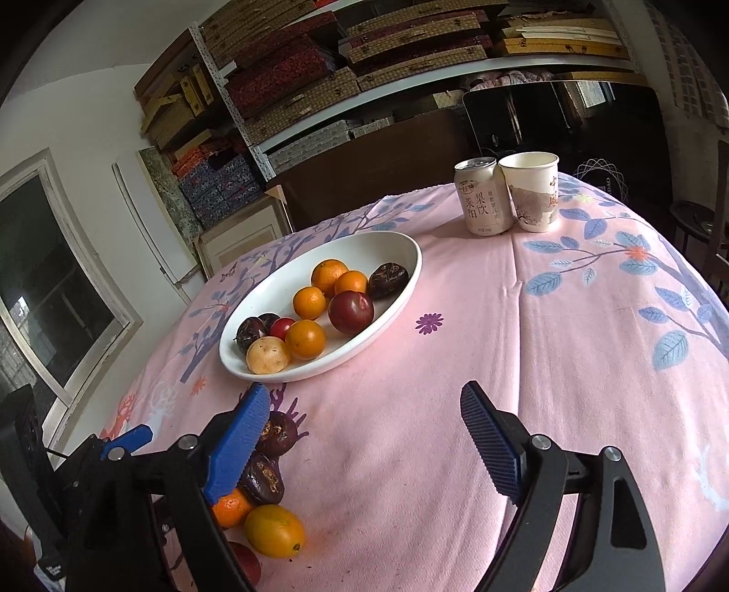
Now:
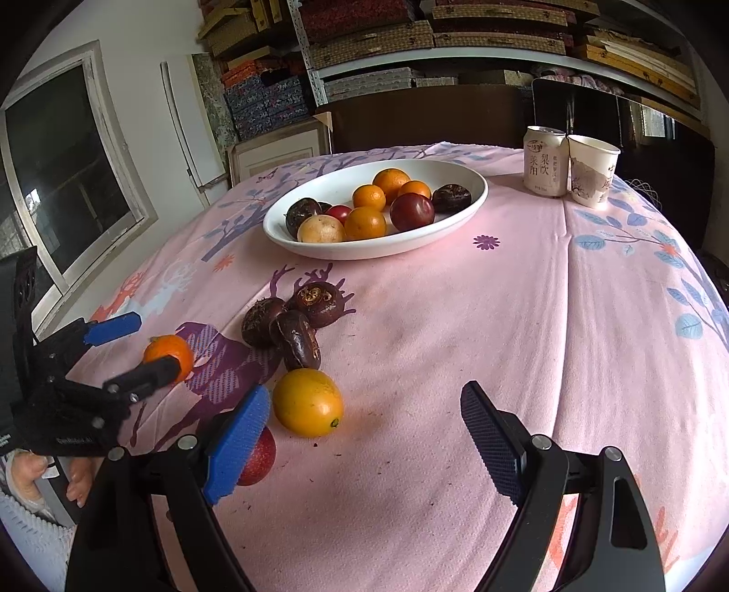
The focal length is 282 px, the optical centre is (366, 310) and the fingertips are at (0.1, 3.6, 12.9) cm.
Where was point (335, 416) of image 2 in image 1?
[296, 541]
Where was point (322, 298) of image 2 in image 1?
[273, 431]
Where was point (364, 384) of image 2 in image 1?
[321, 507]
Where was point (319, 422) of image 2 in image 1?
[284, 548]
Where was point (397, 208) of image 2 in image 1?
[334, 310]
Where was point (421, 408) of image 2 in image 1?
[370, 525]
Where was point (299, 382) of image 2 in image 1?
[262, 518]
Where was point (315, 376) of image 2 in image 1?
[275, 510]
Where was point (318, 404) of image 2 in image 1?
[280, 534]
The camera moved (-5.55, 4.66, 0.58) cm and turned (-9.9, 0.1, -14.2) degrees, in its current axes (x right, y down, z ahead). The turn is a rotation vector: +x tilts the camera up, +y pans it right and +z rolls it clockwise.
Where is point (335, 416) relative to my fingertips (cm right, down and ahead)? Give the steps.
Same point in image 1: (296, 541)
Lens distortion: too large to triangulate
Estimated depth ≈ 13.2 cm
Right of the camera ≈ -1.5 cm
Down from the camera ≈ 5.3 cm
Offset = (right, down, depth) - fingertips = (-1.5, 5.3, 13.2) - (0.1, 3.6, 12.9) = (-1.6, 1.7, 0.3) cm
Between the fingers? maybe
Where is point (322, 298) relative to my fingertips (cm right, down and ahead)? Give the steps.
Same point in image 1: (273, 431)
Lens distortion: too large to triangulate
Estimated depth ≈ 19.6 cm
Right of the camera = (x - centre x) × depth / focal length = (322 - 366) × 19.6 / 282 = -3.1 cm
Down from the camera = (y - centre y) × depth / focal length = (298 - 310) × 19.6 / 282 = -0.8 cm
Offset = (right, down, depth) - fingertips = (-3.1, -0.8, 19.6) - (0.1, 3.6, 12.9) = (-3.2, -4.4, 6.7) cm
Between the fingers? no
